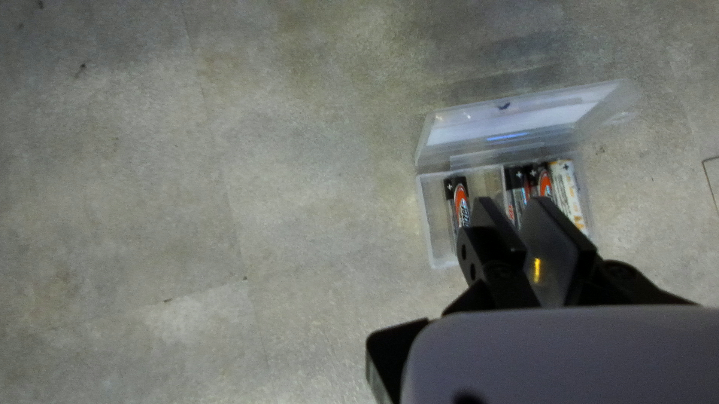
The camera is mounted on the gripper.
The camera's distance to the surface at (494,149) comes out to 238 mm.
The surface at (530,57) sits 262 mm from the camera.
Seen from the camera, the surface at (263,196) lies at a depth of 260 mm.
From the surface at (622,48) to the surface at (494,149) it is 119 mm.
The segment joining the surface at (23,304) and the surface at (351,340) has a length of 217 mm.
